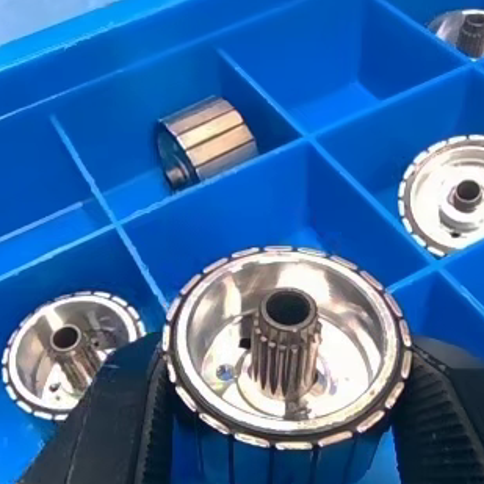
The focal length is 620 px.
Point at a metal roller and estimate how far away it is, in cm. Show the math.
Position in the image: (287, 345)
Opposite edges: (186, 408), (407, 330)
Size in the image = sqrt((407 - 186)^2 + (408 - 330)^2) = 234 px
Physical size ≈ 3.4 cm
Distance = focal length * physical size / size in the image = 620 * 3.4 / 234 = 9.0 cm
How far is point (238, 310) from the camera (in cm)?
9.5
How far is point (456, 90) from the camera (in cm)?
17.2
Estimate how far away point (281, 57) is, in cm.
18.9
